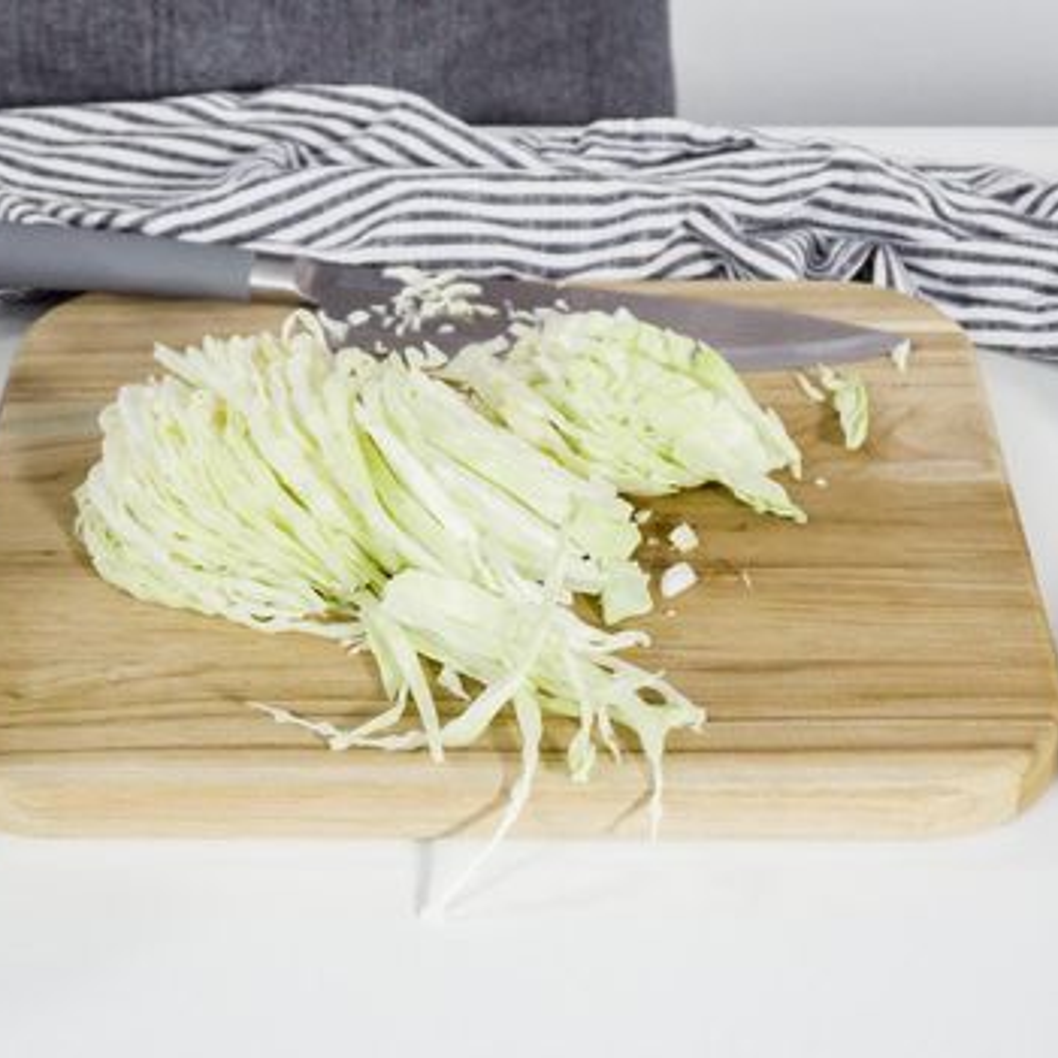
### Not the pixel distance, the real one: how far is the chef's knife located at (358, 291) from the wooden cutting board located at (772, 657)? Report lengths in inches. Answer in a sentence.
The direct distance between the chef's knife located at (358, 291) and the wooden cutting board located at (772, 657) works out to 10.3 in.

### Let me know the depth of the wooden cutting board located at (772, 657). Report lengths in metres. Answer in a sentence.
The distance from the camera to the wooden cutting board located at (772, 657) is 1.094 m.

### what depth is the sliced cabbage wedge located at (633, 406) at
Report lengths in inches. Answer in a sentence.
From where the picture was taken, the sliced cabbage wedge located at (633, 406) is about 45.8 in away.

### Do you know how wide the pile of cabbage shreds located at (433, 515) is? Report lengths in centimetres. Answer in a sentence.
Edge to edge, the pile of cabbage shreds located at (433, 515) spans 22.3 cm.

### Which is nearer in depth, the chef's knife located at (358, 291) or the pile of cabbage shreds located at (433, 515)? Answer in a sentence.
In the depth comparison of the chef's knife located at (358, 291) and the pile of cabbage shreds located at (433, 515), the closer one is the pile of cabbage shreds.

